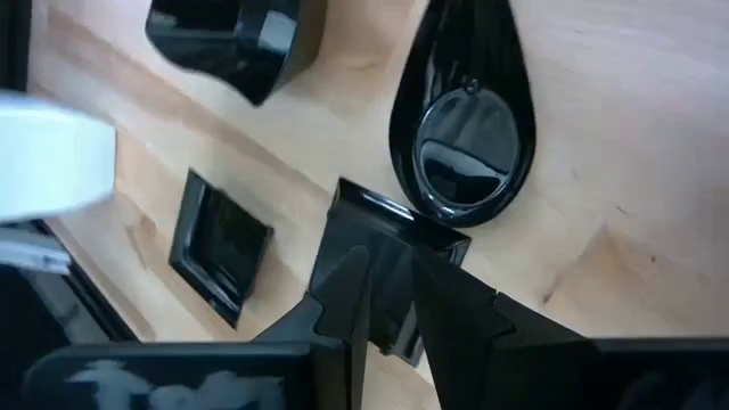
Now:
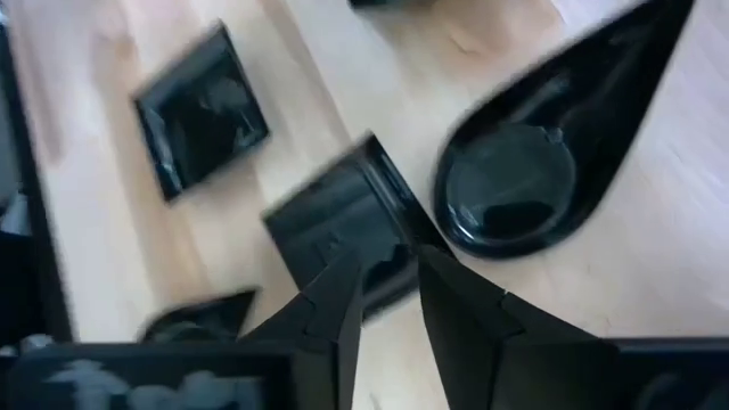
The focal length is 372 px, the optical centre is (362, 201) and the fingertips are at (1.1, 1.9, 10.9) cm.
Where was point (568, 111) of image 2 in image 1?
[471, 59]
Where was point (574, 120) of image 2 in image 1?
[479, 63]
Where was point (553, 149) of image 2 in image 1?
[477, 99]
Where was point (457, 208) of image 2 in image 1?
[433, 194]
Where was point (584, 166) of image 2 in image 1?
[508, 96]
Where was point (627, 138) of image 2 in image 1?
[516, 50]
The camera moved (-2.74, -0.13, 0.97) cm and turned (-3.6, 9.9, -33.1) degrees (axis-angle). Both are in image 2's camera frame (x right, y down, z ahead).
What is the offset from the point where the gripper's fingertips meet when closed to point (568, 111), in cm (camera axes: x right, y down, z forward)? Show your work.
In image 1: (471, 59)
Lens distortion: small
Corrected for the turn = (471, 59) rotated by (3.6, -9.9, 33.1) degrees = (472, 104)
Parallax in x = 472 − 568 = -96 px
Pixels from centre = 472 − 362 = 110 px
Depth = (focal length × move right − pixels from centre × move ahead) / parallax = (372 × (-2.74) − 110 × 0.97) / (-96) = (-1019.28 − 106.7) / (-96) = -1125.98 / (-96) = 11.7 cm
Right of the camera = (x − centre x) × depth / focal length = (568 − 362) × 11.7 / 372 = 6.5 cm
Down from the camera = (y − centre y) × depth / focal length = (111 − 201) × 11.7 / 372 = -2.8 cm
From the fingertips = (right, down, depth) − fingertips = (6.5, -2.8, 11.7) − (1.1, 1.9, 10.9) = (5.4, -4.7, 0.8) cm
If I closed now, would that point be between the fingertips? no
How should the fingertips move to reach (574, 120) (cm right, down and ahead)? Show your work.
In image 1: (479, 63)
Lens distortion: small
Corrected for the turn = (479, 63) rotated by (3.6, -9.9, 33.1) degrees = (476, 112)
Parallax in x = 476 − 574 = -98 px
Pixels from centre = 476 − 362 = 114 px
Depth = (focal length × move right − pixels from centre × move ahead) / parallax = (372 × (-2.74) − 114 × 0.97) / (-98) = (-1019.28 − 110.58) / (-98) = -1129.86 / (-98) = 11.5 cm
Right of the camera = (x − centre x) × depth / focal length = (574 − 362) × 11.5 / 372 = 6.6 cm
Down from the camera = (y − centre y) × depth / focal length = (120 − 201) × 11.5 / 372 = -2.5 cm
From the fingertips = (right, down, depth) − fingertips = (6.6, -2.5, 11.5) − (1.1, 1.9, 10.9) = (5.5, -4.4, 0.6) cm
If I closed now, would that point be between the fingertips? no
